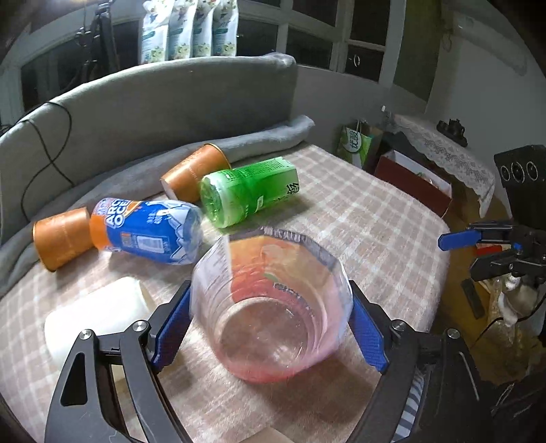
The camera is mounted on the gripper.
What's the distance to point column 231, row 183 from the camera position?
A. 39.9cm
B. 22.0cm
B

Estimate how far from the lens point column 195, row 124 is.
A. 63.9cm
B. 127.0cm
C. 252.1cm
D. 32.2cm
D

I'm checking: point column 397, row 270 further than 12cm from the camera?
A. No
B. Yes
B

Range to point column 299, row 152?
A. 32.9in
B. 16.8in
B

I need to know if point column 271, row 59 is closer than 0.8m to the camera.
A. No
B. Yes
B

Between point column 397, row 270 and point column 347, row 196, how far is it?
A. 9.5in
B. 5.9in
B

